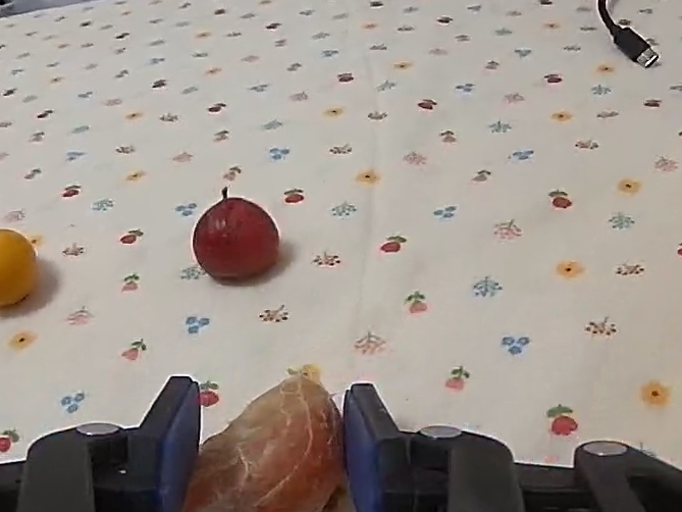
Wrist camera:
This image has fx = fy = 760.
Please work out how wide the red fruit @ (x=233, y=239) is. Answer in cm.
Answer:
2.5
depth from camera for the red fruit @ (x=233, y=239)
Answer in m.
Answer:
0.220
